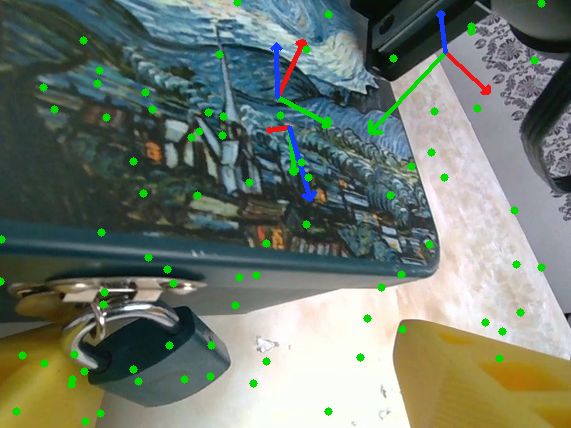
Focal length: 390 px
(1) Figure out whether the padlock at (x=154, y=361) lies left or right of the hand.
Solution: left
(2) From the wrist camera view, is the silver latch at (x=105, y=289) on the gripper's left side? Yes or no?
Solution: yes
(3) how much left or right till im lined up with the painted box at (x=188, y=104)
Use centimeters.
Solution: 1.0cm left
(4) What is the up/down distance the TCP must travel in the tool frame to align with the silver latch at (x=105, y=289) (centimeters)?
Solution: 3.6cm up
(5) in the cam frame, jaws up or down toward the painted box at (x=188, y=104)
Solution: up
